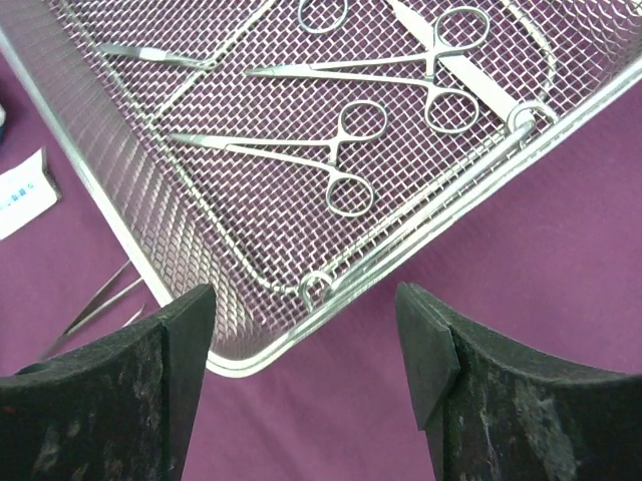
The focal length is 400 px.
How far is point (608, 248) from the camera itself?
0.647 ft

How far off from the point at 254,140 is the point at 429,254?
4.96 inches

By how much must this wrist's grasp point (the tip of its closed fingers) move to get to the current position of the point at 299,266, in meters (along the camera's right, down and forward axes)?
(-0.007, -0.004, 0.092)

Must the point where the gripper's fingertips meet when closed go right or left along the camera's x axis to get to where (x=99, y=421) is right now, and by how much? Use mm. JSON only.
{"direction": "left", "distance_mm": 33}

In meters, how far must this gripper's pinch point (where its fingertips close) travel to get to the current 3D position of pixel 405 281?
0.092

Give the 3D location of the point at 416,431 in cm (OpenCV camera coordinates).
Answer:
(5.3, 10.7, 22.3)

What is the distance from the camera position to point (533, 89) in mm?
206

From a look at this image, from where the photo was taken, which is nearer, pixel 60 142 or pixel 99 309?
pixel 60 142

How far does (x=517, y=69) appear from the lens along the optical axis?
21.2 centimetres

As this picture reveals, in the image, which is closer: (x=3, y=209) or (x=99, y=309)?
(x=99, y=309)

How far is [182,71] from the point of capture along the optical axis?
0.866ft

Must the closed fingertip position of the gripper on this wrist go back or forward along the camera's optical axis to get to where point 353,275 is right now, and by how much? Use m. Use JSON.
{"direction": "forward", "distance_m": 0.021}

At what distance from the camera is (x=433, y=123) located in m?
0.222

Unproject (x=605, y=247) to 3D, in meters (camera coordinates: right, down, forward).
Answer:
(0.143, 0.002, 0.197)

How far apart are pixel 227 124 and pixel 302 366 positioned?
0.160 meters

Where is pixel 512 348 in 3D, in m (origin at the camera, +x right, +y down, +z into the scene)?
(0.041, 0.023, 0.085)

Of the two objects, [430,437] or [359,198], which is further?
[359,198]

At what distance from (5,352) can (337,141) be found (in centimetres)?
30.3

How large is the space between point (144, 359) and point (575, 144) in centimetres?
21.8

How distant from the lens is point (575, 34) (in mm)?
203

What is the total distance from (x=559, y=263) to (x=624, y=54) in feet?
0.352

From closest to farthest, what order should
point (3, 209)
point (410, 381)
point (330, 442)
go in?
point (410, 381), point (330, 442), point (3, 209)

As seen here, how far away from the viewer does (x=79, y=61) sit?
286 millimetres

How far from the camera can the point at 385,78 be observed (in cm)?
22.5

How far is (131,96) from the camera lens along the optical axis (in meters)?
0.274

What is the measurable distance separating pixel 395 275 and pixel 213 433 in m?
0.159

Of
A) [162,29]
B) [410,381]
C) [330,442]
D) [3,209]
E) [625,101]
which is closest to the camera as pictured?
[410,381]
